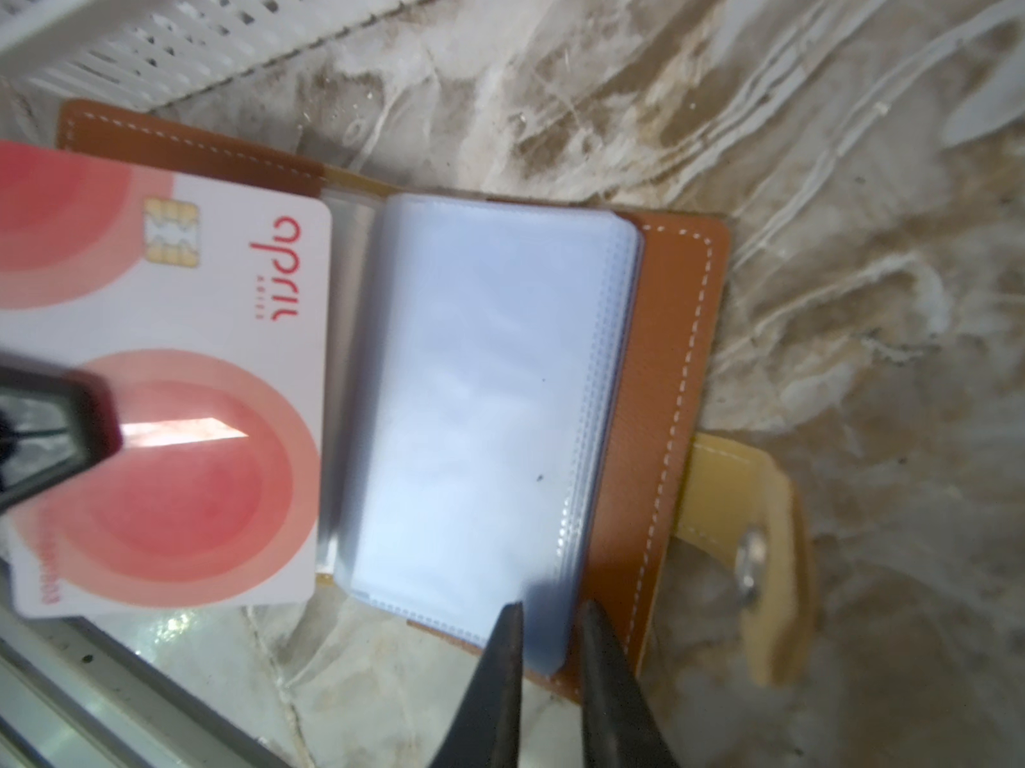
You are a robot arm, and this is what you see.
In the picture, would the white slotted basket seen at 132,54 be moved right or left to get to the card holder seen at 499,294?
right
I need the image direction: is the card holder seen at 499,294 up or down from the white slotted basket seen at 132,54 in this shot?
down
